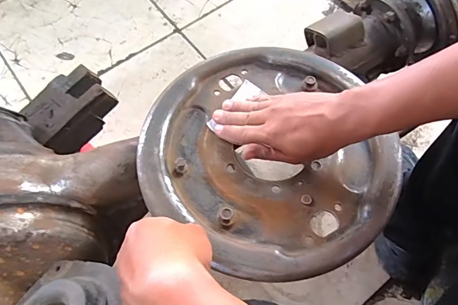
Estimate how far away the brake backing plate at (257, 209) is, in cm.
42.2
